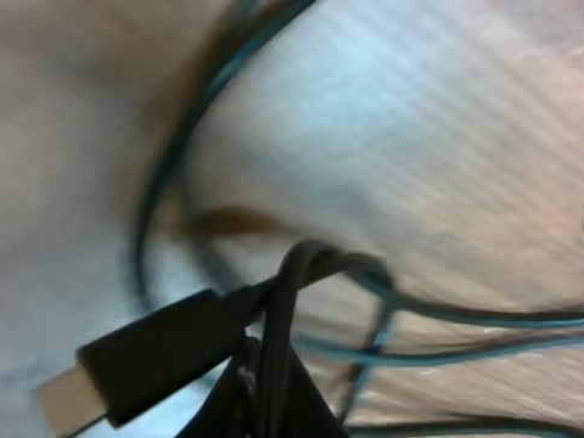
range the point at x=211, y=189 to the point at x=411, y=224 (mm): 64
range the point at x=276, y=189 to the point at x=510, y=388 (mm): 122
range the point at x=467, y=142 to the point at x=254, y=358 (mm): 92
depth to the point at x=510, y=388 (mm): 156
